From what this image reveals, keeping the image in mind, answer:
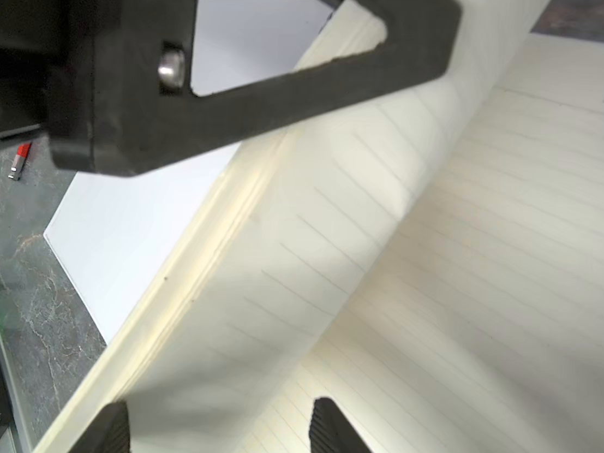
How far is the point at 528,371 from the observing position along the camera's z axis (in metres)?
0.156

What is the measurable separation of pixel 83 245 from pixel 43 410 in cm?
12.4

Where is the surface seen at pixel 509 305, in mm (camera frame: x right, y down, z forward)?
(77, 29, 164)

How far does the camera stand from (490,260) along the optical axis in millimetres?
171

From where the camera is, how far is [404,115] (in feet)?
0.353

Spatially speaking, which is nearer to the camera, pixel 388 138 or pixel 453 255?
pixel 388 138

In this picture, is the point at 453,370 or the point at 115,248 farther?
the point at 115,248

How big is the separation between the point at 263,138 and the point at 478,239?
120 mm

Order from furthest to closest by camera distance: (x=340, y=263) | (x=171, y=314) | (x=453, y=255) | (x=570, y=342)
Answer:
(x=453, y=255) → (x=570, y=342) → (x=340, y=263) → (x=171, y=314)

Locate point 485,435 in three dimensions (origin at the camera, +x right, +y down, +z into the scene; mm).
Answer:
(64, 72, 155)

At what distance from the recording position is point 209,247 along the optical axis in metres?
0.087

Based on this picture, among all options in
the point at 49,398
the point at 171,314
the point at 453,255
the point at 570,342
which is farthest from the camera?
the point at 49,398

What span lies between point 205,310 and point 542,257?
13.6 cm

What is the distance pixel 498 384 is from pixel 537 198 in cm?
7.0

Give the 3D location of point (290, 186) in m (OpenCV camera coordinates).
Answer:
(-0.004, -0.009, 0.093)

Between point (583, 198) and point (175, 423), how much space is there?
0.547 ft

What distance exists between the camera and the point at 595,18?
18.7cm

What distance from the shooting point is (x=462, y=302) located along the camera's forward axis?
170mm

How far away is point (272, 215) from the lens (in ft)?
0.305

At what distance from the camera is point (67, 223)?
11.84 inches

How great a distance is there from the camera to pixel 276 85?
0.077 m

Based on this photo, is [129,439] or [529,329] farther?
[529,329]

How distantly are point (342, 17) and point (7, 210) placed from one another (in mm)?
442
